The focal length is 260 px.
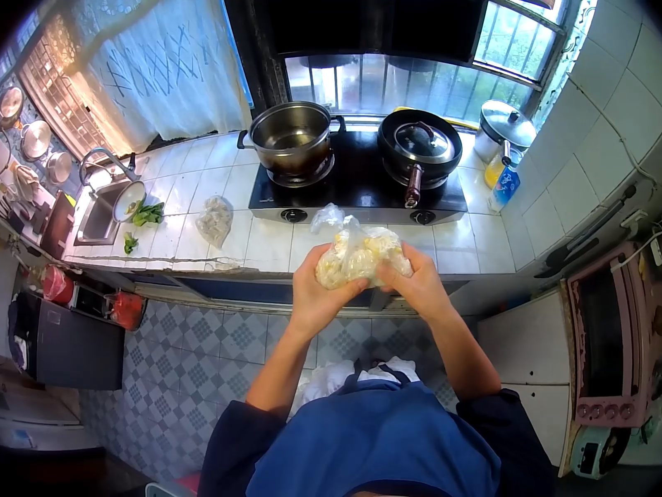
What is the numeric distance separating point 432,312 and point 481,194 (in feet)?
2.568

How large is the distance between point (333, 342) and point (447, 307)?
3.831 ft

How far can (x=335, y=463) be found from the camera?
0.668 ft

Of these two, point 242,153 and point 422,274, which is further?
point 242,153

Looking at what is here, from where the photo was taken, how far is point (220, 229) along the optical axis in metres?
0.813

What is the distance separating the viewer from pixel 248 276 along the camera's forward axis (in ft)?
2.594

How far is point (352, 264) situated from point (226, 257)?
2.018 ft

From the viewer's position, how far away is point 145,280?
1364mm

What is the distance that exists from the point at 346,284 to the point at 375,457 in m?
0.221

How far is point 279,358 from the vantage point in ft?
1.091

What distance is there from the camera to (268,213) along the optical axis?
32.16 inches

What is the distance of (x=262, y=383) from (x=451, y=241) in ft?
2.300

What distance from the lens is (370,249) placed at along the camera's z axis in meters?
0.322

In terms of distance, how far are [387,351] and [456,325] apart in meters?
1.164

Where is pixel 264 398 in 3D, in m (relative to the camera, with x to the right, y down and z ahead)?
(-0.103, 0.228, 0.332)

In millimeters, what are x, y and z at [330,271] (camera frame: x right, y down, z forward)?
(-1, 30, 323)

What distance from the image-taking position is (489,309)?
3.955ft

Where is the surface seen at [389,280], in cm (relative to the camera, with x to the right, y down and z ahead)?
(7.5, 4.0, 31.7)

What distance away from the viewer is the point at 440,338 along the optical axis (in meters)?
0.329
